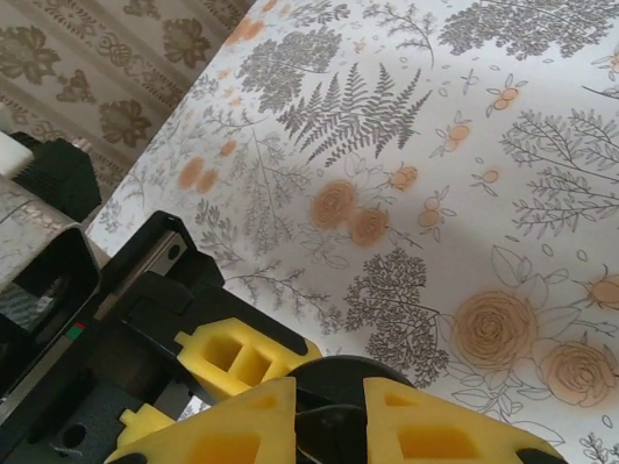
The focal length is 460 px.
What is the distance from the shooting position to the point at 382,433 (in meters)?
0.07

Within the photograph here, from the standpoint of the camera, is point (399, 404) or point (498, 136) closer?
point (399, 404)

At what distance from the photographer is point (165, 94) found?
0.65 meters

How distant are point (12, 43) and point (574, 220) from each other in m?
0.62

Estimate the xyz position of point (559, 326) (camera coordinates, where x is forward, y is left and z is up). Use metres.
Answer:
(0.200, -0.112, -0.042)

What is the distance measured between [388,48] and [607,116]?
0.19 m

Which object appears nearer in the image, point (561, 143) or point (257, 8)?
point (561, 143)

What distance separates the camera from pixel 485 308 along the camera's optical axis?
0.736 feet

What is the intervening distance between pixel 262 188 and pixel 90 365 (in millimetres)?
268

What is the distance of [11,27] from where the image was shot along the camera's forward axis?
1.747 feet

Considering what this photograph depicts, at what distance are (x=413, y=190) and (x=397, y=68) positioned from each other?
120 millimetres

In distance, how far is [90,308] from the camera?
145 millimetres

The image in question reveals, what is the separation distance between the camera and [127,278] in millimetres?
154

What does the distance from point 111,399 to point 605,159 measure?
237 millimetres

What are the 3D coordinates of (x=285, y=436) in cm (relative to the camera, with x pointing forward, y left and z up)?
(6.8, 0.4, -3.1)

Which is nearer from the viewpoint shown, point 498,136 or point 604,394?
point 604,394

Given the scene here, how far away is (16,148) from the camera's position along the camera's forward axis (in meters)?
0.10

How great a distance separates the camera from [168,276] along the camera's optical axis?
0.17 meters

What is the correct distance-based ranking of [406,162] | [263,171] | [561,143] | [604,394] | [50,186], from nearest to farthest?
1. [50,186]
2. [604,394]
3. [561,143]
4. [406,162]
5. [263,171]

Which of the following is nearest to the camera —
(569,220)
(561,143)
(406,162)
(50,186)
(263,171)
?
(50,186)

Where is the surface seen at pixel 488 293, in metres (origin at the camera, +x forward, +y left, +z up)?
(0.227, -0.091, -0.031)

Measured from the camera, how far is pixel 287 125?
1.347 feet

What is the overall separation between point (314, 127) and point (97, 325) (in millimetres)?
279
